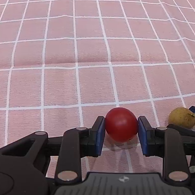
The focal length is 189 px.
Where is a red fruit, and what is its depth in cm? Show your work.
Position in the image: (122, 124)
Endpoints: (111, 109), (131, 139)
Span in pixels = sqrt((131 - 111)**2 + (139 - 109)**2) = 36 px
Physical span ~ 2.9 cm
Distance = focal length * physical span / span in pixels = 189 * 2.9 / 36 = 15.2 cm
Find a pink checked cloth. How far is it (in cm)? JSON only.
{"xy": [77, 29], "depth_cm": 24.4}
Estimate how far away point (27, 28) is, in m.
0.227
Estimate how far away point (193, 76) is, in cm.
23.9
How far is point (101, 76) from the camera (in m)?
0.210
